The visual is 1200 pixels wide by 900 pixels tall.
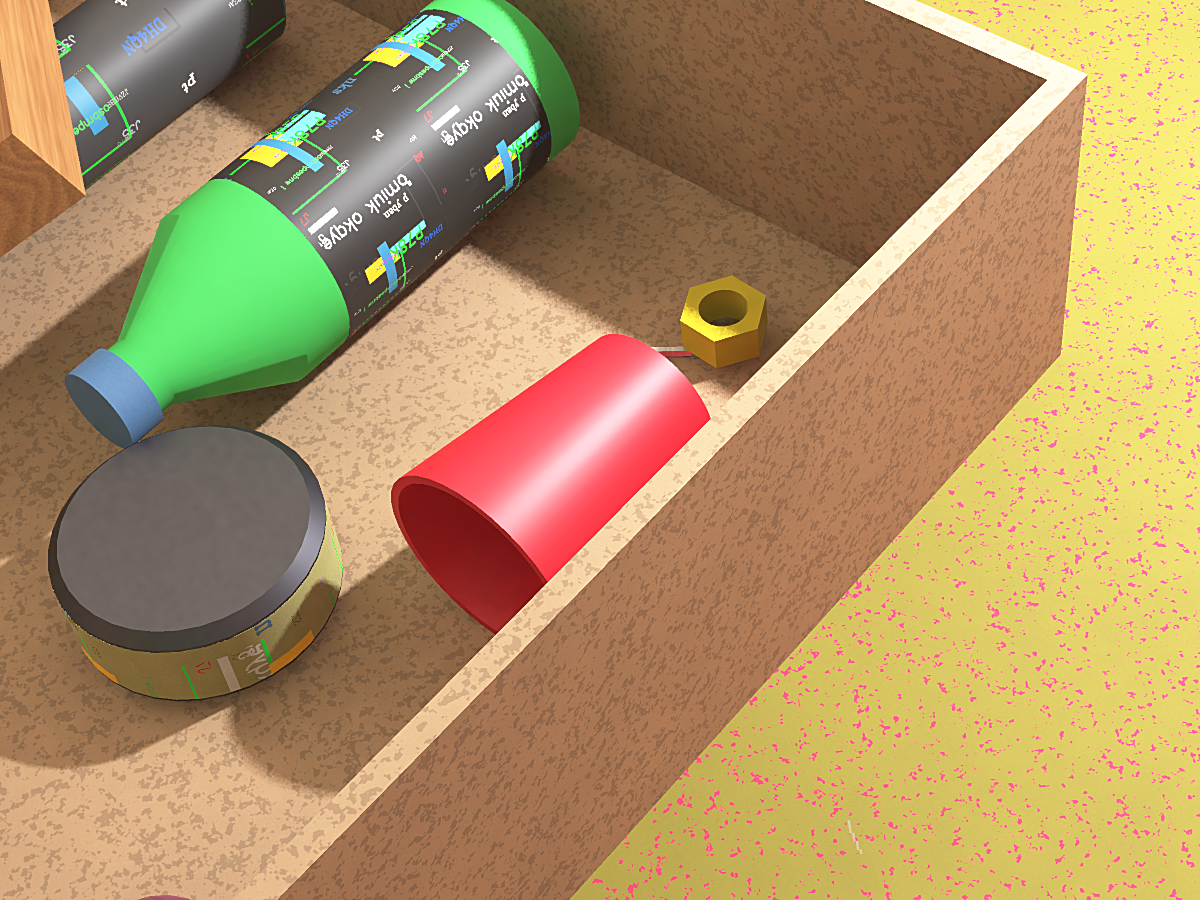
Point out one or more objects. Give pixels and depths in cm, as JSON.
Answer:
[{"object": "nut", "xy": [724, 305], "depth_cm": 72.0}, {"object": "bottle", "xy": [333, 213], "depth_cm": 68.7}]

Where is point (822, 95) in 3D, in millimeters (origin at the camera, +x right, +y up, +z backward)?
(71, 113, -689)

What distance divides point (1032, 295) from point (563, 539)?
0.555ft

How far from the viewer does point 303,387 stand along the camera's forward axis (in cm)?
72.8

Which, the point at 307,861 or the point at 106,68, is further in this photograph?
the point at 106,68

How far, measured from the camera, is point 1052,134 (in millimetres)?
616

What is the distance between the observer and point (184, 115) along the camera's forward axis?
82.2 centimetres

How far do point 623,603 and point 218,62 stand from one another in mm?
351

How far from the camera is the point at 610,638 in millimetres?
545

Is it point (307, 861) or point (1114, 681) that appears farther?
point (1114, 681)

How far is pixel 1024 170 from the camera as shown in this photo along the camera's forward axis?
61.2 centimetres

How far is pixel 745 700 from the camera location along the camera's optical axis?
63.4cm

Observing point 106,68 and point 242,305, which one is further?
point 106,68

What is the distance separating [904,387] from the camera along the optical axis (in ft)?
2.027

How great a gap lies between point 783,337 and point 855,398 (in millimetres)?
129

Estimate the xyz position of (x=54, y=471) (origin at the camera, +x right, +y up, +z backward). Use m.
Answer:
(-0.180, -0.007, -0.716)

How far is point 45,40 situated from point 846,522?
322mm

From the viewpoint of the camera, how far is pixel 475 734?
51.2 centimetres
